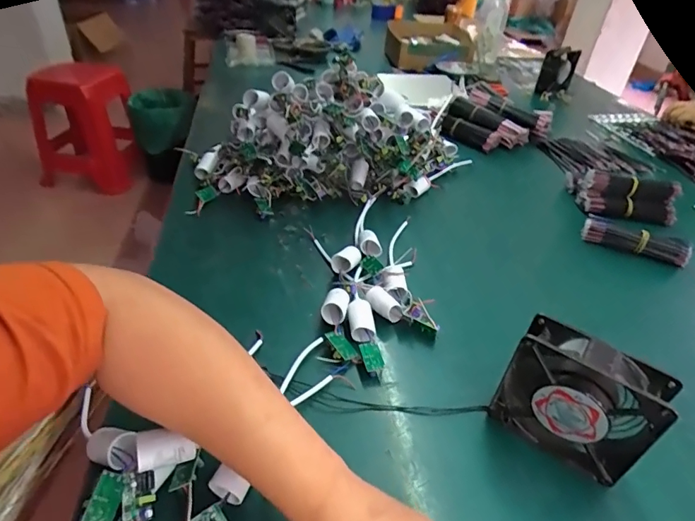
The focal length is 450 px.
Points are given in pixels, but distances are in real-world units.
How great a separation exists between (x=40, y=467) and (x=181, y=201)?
0.857 metres

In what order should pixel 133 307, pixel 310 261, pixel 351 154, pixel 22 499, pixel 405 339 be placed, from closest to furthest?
pixel 133 307
pixel 405 339
pixel 310 261
pixel 351 154
pixel 22 499

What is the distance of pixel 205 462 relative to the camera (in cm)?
37.7

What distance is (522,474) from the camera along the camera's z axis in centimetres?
41.1

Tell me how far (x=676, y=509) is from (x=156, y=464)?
0.443 m

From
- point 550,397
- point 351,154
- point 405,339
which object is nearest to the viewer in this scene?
point 550,397

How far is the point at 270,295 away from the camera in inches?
22.49

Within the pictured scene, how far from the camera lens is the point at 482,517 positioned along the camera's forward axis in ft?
1.235

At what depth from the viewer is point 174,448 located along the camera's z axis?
348 mm

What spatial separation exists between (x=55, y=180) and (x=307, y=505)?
2.641 meters

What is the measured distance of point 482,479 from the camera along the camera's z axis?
40.2 centimetres

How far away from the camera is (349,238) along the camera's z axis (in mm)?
678

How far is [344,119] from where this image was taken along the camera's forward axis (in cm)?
73.6

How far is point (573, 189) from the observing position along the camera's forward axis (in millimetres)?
892

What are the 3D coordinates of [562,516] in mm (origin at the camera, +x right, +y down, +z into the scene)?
(184, 219, 382)

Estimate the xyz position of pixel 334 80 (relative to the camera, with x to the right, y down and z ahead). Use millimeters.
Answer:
(-22, -306, 754)

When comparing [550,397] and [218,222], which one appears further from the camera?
[218,222]

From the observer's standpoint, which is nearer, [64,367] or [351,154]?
[64,367]

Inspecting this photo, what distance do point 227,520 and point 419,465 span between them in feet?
0.558

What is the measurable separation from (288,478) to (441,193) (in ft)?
2.100

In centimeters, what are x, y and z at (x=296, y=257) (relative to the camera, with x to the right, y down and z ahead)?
(-7.2, -0.5, 63.4)

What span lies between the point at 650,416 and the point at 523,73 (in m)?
1.693

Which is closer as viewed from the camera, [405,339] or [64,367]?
[64,367]
